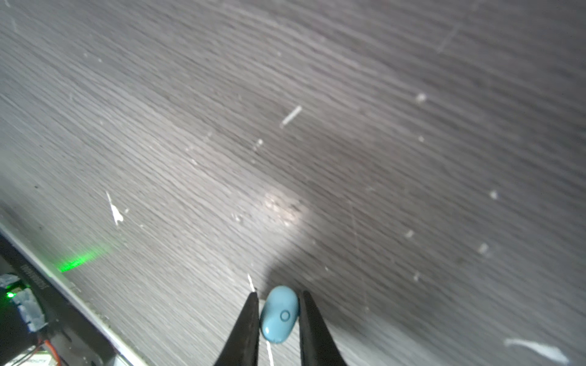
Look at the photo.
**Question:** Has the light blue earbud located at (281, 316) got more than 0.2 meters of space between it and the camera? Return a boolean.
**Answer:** false

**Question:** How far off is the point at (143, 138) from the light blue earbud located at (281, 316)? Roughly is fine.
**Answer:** Approximately 0.11 meters.

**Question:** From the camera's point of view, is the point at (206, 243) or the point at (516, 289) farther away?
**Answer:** The point at (206, 243) is more distant.

